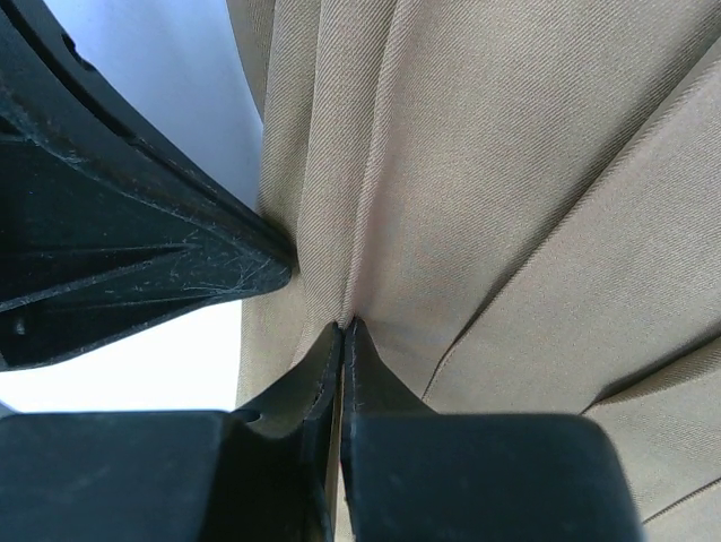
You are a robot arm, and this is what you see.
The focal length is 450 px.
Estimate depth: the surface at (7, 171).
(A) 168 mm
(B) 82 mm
B
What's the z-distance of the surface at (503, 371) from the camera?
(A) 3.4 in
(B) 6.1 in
B
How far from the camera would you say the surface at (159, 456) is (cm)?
3.2 cm.
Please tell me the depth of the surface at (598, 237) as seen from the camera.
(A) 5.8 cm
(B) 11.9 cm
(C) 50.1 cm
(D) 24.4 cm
B
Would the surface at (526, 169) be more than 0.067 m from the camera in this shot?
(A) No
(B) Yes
B
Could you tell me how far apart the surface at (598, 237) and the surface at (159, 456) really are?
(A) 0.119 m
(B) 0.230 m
A
